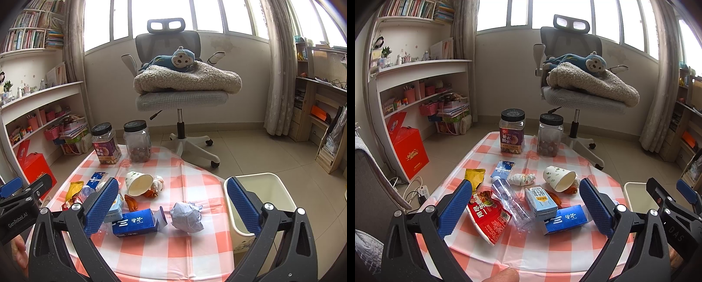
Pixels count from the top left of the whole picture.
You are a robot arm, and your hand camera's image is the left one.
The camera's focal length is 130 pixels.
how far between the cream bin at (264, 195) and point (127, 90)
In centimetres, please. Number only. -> 141
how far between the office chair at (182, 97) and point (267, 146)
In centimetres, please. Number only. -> 100
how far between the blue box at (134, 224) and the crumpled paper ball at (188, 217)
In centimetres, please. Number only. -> 12
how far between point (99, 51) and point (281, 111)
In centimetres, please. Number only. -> 202
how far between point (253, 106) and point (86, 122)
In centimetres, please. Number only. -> 190
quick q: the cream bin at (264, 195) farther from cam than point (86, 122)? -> no
